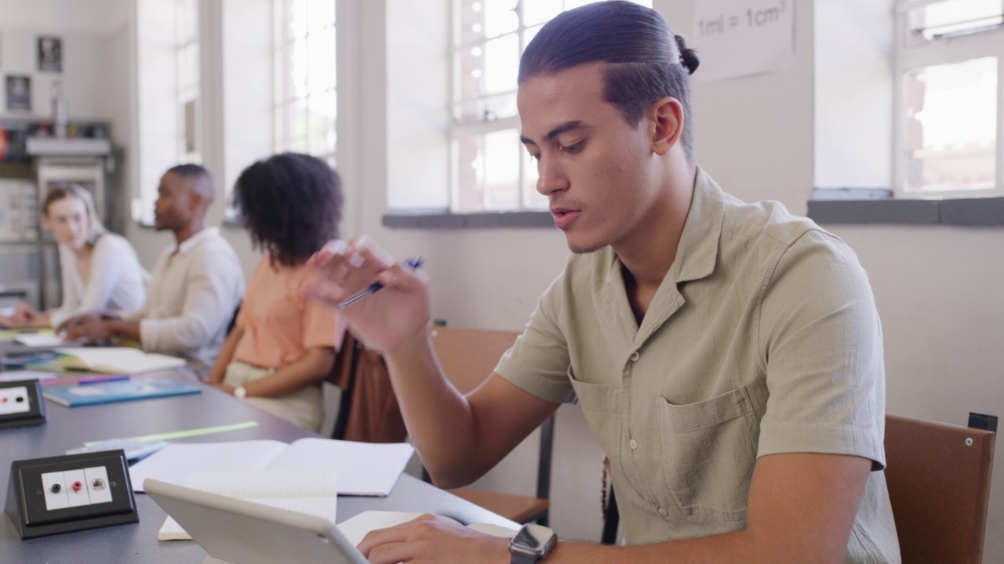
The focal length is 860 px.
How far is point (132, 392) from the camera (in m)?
2.10
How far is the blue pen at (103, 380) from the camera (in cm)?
225.4
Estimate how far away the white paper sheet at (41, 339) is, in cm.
320.9
